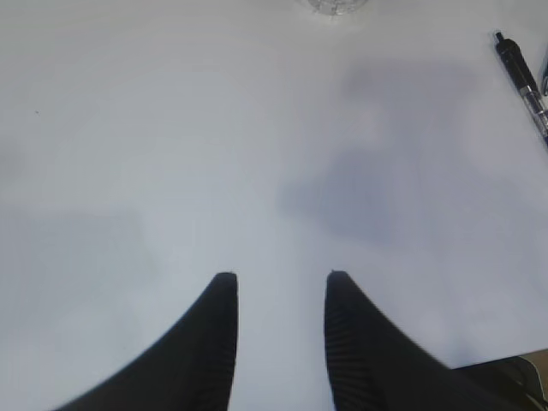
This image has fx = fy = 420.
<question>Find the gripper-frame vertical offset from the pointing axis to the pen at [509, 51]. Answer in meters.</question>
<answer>0.055 meters up</answer>
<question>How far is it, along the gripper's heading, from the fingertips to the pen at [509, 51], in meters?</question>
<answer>Approximately 0.263 meters</answer>
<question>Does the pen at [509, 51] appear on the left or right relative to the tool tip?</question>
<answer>Right</answer>
